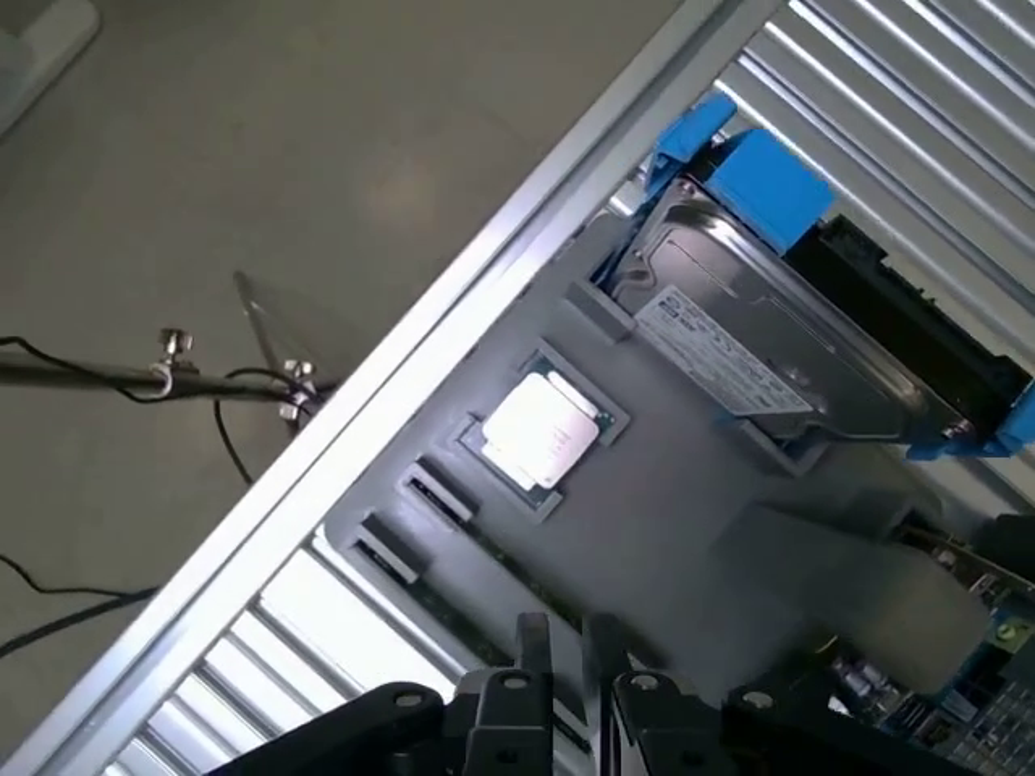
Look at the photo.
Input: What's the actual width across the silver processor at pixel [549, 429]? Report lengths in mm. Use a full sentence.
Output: To fit around the silver processor at pixel [549, 429], the fingers should spread 49 millimeters.
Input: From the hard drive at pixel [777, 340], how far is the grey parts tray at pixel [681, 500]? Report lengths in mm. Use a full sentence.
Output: The 3D distance between the hard drive at pixel [777, 340] and the grey parts tray at pixel [681, 500] comes to 132 millimeters.
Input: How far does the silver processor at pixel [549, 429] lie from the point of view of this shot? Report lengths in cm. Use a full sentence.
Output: The depth of the silver processor at pixel [549, 429] is 28.5 centimeters.
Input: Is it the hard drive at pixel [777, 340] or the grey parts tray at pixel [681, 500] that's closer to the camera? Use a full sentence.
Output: From the camera's viewpoint, the closer of the hard drive at pixel [777, 340] and the grey parts tray at pixel [681, 500] is the hard drive.
